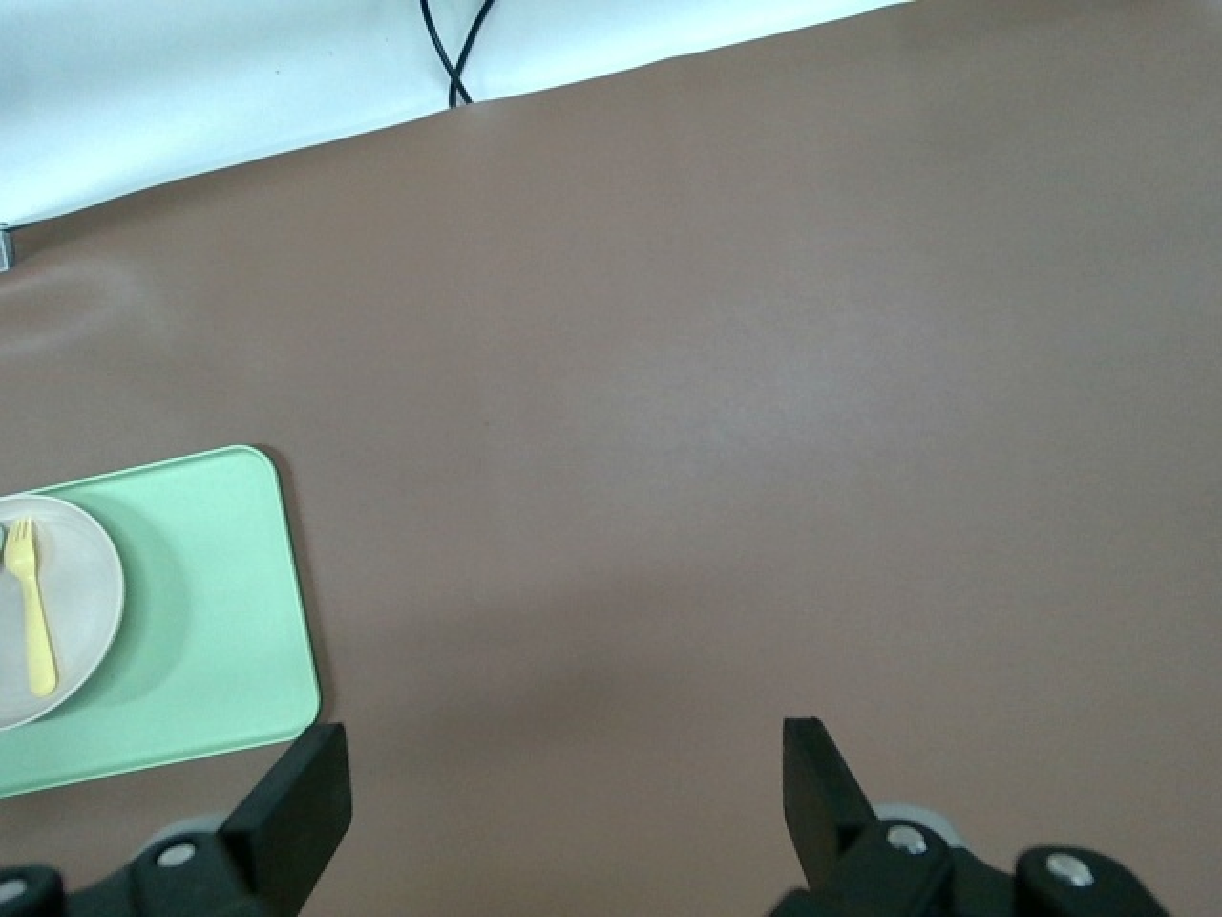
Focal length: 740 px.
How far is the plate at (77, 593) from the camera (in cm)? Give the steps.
Actual span ≈ 18.4 cm
Edges: (62, 501), (62, 703)
Span in pixels = 703 − 501 = 202 px
Depth = focal length × actual span ÷ span in pixels = 740 × 18.4 ÷ 202 = 67.4 cm
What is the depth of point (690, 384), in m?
0.64
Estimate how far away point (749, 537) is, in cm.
63.6
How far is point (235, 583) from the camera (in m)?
0.66
